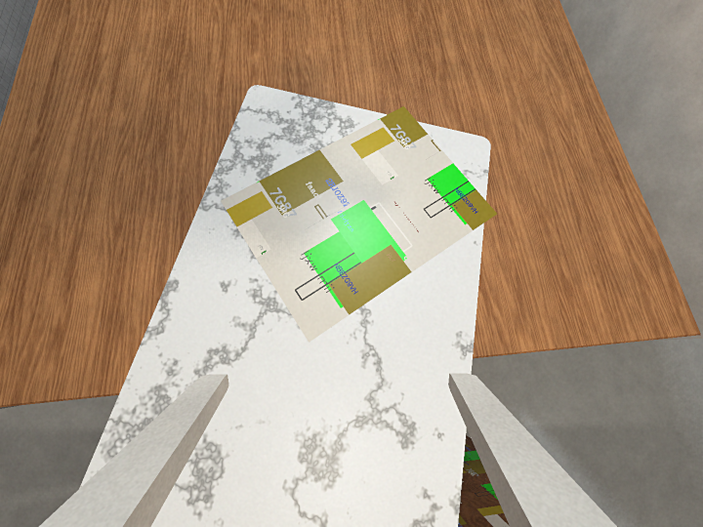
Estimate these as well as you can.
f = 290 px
Q: How far is point column 190, row 379 from where the picture was taken?
A: Somewhere near 31.0 centimeters.
Q: Is point column 216, row 95 nearer the camera than point column 202, row 292, or is it the reverse?
A: Pretty sure it's point column 202, row 292.
Q: How far does point column 291, row 15 lie from the point of view of this shot?
A: 47.6 centimeters or so.
Q: Measured from the camera, is point column 614, row 382 farther than point column 498, row 312? (Y/N)
A: Y
